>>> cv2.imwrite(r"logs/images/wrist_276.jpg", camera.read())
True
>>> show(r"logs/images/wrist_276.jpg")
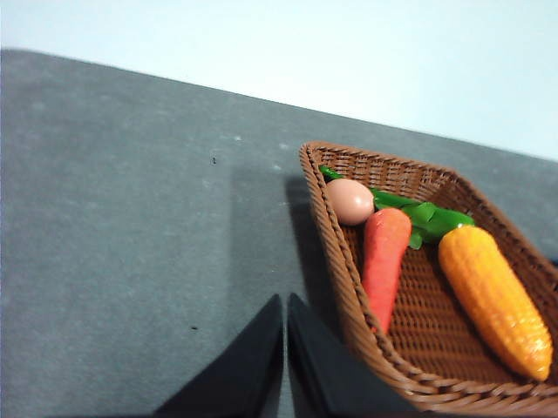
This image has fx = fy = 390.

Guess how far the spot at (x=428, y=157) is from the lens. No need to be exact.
688 mm
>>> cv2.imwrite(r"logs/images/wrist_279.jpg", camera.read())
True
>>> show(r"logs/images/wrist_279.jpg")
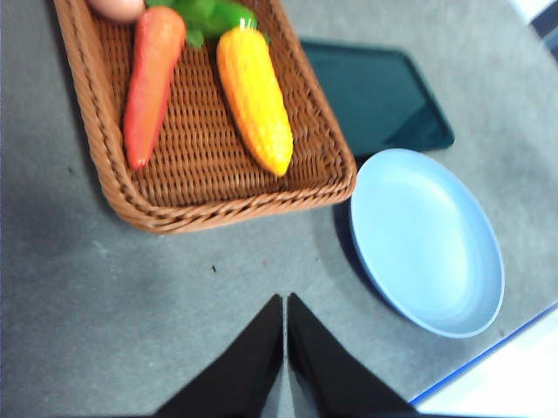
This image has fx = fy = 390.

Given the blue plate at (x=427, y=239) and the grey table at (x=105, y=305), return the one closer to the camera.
the grey table
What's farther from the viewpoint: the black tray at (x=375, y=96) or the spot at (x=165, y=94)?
the black tray at (x=375, y=96)
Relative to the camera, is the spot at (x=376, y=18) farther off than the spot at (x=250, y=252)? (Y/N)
Y
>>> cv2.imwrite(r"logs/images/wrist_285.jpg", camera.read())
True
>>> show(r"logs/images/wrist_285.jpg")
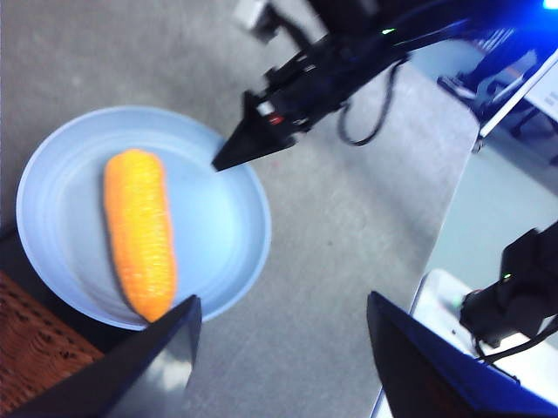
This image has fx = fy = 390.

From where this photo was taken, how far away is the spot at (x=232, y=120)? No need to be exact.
578 mm
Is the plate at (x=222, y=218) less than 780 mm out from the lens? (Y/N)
Y
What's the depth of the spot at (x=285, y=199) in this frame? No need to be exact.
531 mm
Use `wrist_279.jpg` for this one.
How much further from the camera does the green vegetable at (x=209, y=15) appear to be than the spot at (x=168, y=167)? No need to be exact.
48 mm
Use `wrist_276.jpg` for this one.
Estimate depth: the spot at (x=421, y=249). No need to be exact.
397 mm
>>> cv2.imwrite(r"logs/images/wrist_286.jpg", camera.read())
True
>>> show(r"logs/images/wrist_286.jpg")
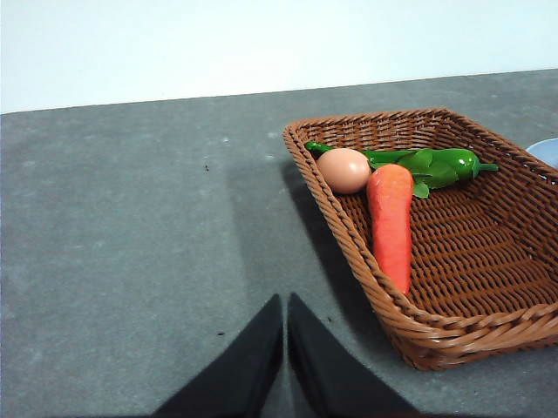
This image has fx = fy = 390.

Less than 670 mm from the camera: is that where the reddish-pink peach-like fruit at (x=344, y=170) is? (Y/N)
Y
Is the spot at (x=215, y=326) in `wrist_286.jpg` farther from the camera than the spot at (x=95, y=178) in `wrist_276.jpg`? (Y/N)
N
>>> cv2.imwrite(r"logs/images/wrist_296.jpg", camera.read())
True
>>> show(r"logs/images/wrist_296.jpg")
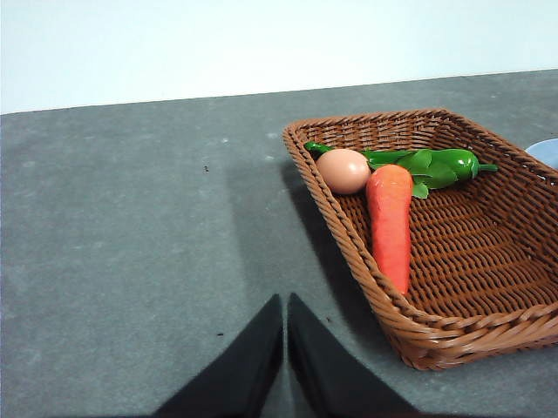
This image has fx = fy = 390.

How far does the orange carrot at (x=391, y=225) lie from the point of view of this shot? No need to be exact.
297 mm
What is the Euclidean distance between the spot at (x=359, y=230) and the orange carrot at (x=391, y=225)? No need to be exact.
48 mm
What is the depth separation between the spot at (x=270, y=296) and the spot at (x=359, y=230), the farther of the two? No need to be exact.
48 mm
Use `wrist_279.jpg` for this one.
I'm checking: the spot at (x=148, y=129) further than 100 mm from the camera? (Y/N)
Y
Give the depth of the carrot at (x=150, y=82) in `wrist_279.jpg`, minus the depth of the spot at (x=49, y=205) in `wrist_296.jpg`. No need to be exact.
-108 mm
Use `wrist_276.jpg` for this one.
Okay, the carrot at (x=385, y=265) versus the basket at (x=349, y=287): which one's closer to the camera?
the basket
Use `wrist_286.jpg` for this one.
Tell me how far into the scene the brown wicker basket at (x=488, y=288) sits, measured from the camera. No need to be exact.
281 mm
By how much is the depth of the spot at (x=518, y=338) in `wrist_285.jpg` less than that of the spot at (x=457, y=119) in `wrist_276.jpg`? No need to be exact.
289 mm
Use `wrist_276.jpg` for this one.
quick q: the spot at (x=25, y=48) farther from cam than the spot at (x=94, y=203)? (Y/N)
Y
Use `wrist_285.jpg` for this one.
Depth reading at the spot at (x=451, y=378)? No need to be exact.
74 mm
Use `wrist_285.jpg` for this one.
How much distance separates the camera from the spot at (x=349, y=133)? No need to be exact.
664 mm
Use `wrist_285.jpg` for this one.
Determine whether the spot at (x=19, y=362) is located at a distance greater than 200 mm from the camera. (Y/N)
Y
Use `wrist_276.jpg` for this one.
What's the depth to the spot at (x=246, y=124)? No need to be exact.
605 mm
